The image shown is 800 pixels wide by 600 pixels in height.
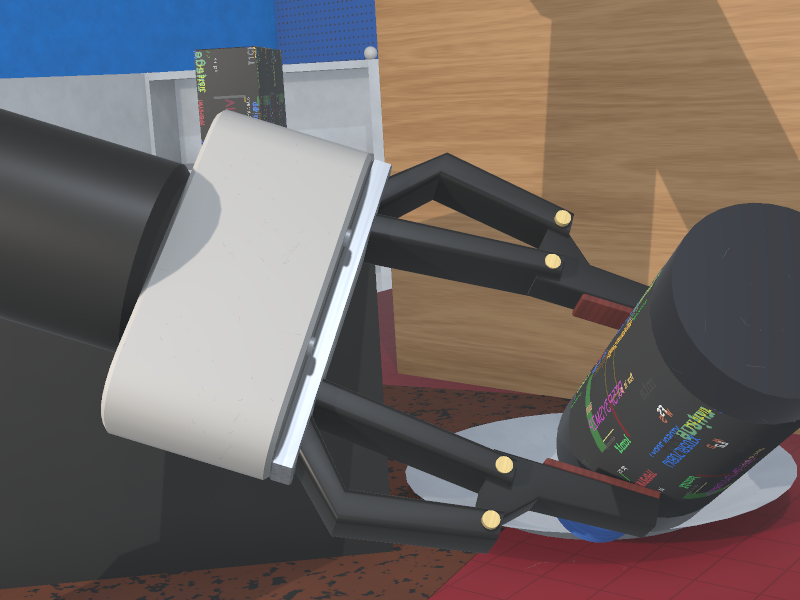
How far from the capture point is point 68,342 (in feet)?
2.34

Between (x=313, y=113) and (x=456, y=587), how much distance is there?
187.8 cm

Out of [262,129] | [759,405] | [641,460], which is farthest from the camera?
[262,129]

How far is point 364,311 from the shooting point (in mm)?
728

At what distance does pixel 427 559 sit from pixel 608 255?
37.8 centimetres

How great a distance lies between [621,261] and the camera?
3.343 feet

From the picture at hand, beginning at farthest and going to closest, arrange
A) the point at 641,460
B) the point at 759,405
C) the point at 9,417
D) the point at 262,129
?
1. the point at 9,417
2. the point at 262,129
3. the point at 641,460
4. the point at 759,405

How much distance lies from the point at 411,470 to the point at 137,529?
0.19 meters

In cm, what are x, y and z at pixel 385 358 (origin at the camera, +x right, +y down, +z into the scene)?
(-1.5, 6.0, 127.7)

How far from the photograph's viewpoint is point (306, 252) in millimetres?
328

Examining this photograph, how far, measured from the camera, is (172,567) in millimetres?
743

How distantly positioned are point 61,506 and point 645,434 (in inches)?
19.87

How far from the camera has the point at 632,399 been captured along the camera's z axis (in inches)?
11.90

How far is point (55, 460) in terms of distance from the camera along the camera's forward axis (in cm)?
72.4

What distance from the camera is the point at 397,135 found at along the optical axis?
1158mm

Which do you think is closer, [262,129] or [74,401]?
[262,129]

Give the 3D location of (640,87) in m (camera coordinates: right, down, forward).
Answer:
(0.190, -0.168, 0.980)

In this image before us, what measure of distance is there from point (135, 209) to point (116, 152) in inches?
0.86

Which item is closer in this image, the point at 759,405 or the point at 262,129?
the point at 759,405

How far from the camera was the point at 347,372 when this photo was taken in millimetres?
734

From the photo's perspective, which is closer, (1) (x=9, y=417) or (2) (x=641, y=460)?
(2) (x=641, y=460)

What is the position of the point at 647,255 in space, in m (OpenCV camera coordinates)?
(0.200, -0.036, 1.001)

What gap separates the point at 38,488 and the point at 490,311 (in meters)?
0.50
